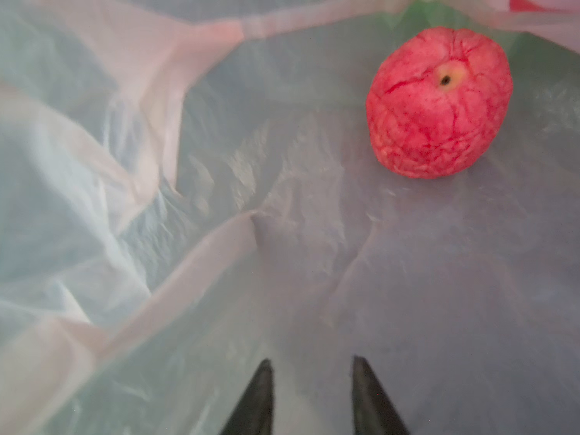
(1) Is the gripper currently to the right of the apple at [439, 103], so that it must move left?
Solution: No.
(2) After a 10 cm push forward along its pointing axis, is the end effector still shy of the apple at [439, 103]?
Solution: No.
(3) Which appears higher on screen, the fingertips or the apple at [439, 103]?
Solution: The apple at [439, 103].
